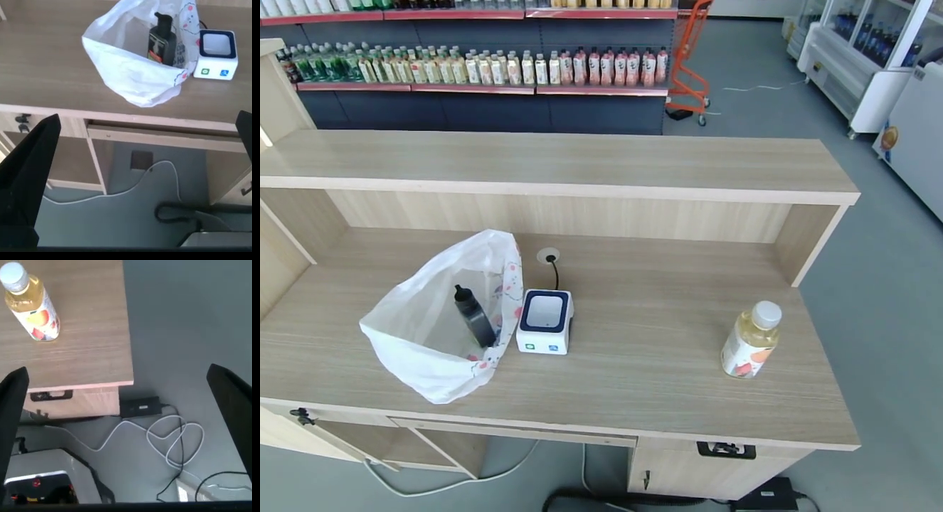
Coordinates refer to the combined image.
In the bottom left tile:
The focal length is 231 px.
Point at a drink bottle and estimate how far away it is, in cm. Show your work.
Location: (31, 303)
Endpoints: (11, 310), (47, 292)
Size in the image = √((47 − 11)² + (310 − 292)²) = 40 px
Real size ≈ 6.5 cm
Distance = focal length × real size / size in the image = 231 × 6.5 / 40 = 37.5 cm
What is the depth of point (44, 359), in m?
0.481
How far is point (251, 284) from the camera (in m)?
1.303
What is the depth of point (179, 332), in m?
1.254
